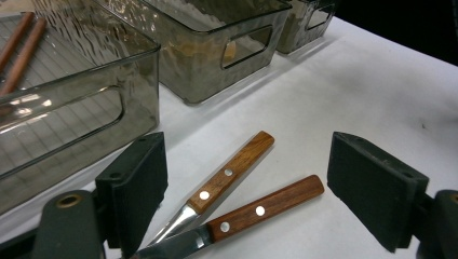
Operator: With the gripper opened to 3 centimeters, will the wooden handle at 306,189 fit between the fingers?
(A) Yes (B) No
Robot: (A) Yes
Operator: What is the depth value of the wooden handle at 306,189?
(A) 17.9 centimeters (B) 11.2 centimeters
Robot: (A) 17.9 centimeters
